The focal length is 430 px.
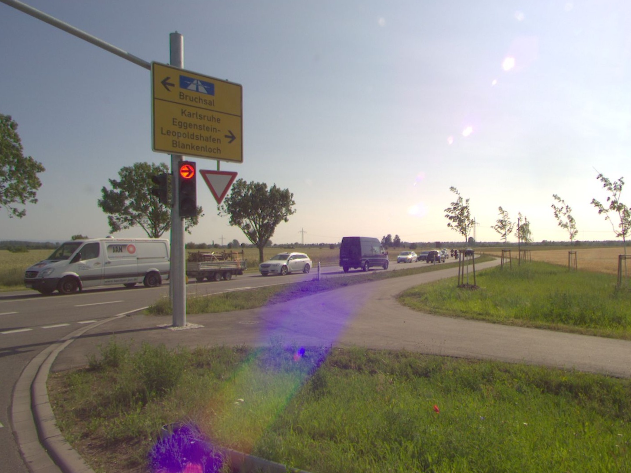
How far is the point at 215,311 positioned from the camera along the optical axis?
482 inches

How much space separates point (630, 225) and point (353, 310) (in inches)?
633

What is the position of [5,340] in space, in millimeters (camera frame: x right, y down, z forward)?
(-5470, 1782, 8134)

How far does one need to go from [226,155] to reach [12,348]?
207 inches

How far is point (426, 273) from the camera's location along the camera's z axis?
31.8 m

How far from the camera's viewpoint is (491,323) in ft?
35.3

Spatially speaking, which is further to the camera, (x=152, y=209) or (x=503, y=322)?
(x=152, y=209)

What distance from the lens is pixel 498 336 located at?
8938 mm

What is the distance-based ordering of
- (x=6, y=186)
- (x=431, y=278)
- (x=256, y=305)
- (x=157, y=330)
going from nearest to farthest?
(x=157, y=330), (x=256, y=305), (x=431, y=278), (x=6, y=186)

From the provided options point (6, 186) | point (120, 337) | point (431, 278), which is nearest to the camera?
point (120, 337)

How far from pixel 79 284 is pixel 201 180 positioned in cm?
1169

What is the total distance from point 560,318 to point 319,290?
36.0 feet

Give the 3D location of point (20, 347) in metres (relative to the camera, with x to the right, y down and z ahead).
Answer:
(-4.81, 1.76, 7.50)

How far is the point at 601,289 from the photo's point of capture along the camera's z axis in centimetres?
2011

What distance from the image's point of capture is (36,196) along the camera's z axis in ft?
97.7

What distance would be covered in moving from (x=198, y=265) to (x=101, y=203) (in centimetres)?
1992

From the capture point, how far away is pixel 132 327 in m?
9.34

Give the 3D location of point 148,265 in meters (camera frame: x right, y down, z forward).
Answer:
(-7.82, 1.36, 21.19)

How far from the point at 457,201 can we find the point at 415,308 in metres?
8.97

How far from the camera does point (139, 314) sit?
11.4 meters

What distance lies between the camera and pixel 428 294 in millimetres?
16940

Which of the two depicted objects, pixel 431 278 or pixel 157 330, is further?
pixel 431 278
